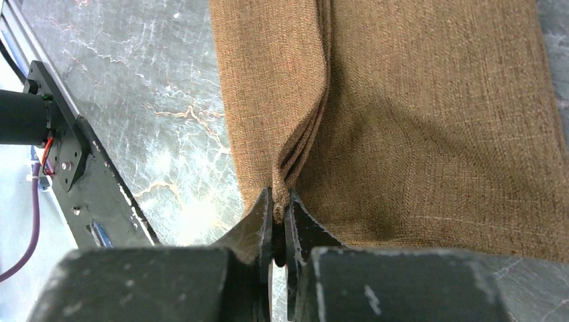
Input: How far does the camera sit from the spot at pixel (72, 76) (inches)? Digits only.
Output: 13.7
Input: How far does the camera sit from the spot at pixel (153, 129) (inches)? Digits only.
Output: 10.0
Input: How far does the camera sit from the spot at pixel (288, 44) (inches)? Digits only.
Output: 6.0
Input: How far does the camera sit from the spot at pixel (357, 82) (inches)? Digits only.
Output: 5.2
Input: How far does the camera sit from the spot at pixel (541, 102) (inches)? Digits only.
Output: 3.7
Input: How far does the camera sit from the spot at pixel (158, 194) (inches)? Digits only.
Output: 9.9
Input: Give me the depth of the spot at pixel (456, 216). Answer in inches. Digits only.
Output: 4.3
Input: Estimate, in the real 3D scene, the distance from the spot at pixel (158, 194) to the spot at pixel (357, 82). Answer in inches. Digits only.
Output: 7.7
